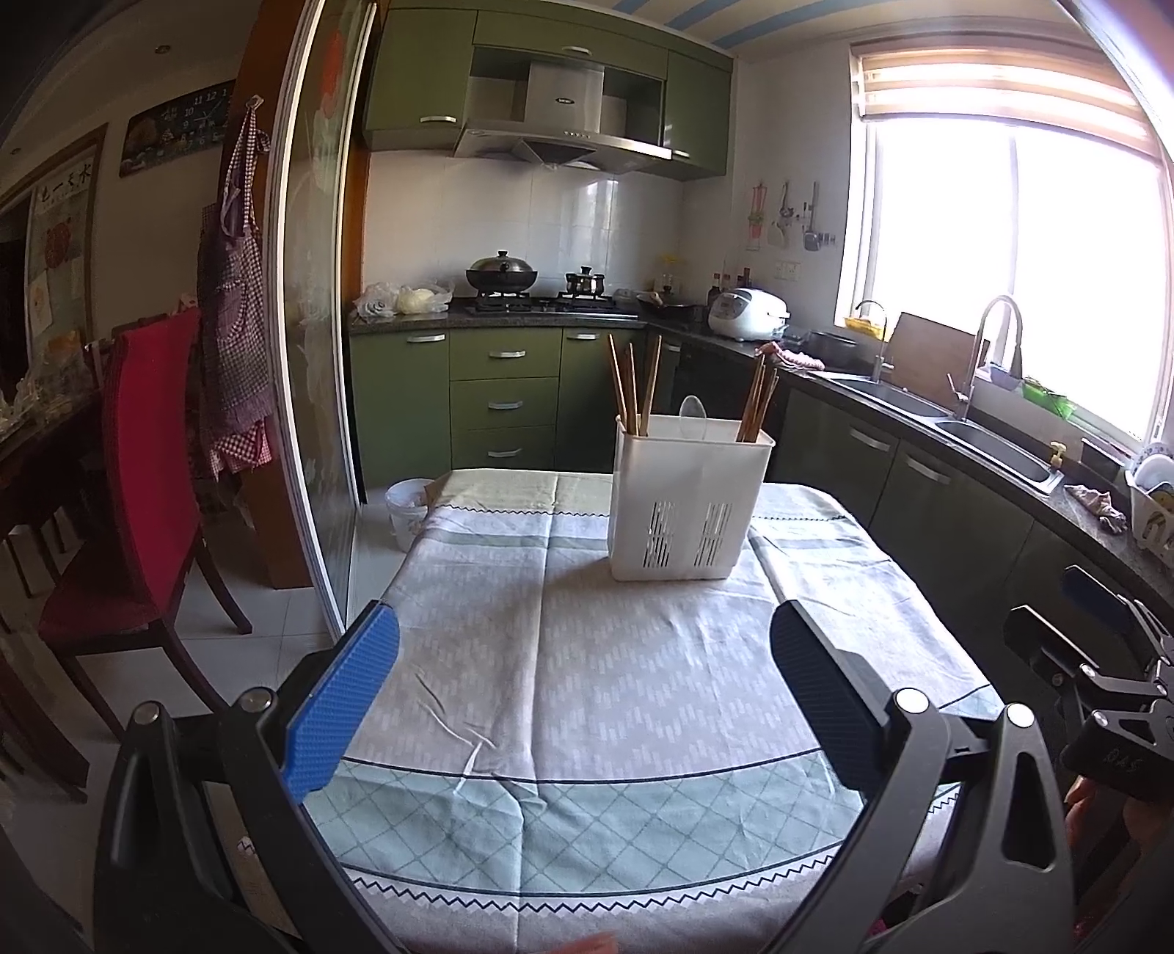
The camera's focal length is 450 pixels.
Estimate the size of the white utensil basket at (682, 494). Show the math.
True span ≈ 16.2 cm
Opposite edges: (683, 579), (696, 418)
Span in pixels = √((696 - 683)² + (579 - 418)²) = 162 px
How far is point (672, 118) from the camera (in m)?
1.61
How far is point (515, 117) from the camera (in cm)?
159.7
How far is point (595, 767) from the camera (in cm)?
26.0
